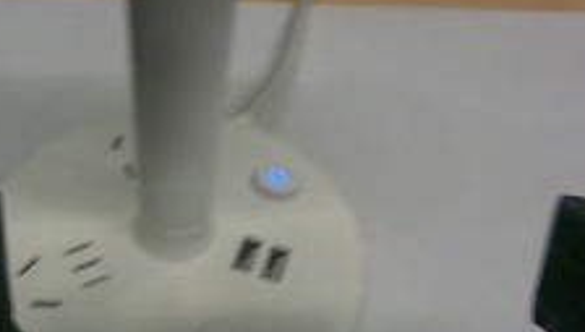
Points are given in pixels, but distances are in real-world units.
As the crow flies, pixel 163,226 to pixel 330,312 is 52 mm.
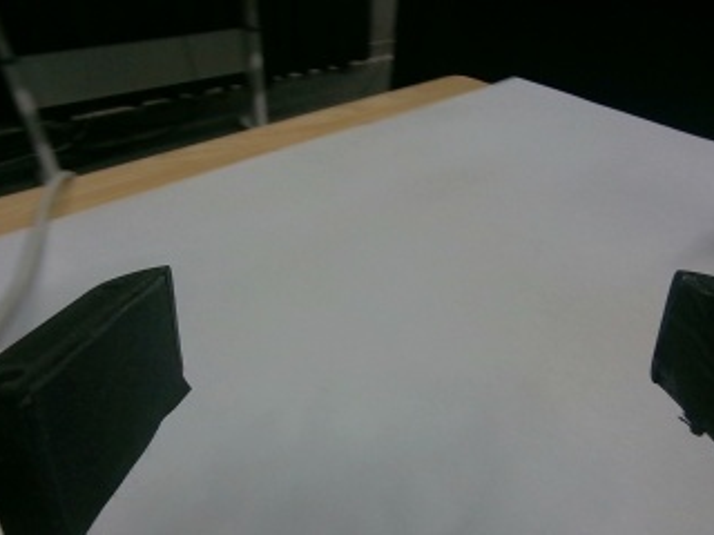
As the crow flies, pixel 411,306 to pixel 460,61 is 1073 mm.
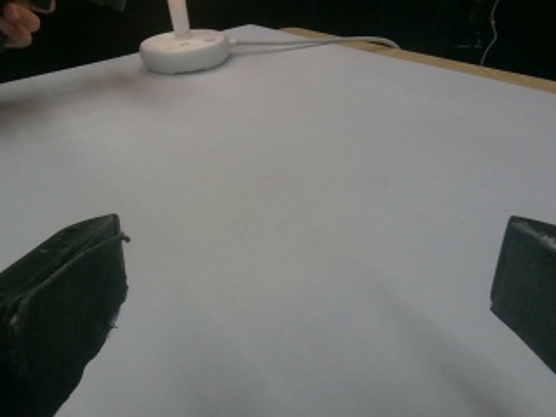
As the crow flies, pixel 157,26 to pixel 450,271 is 654 mm.
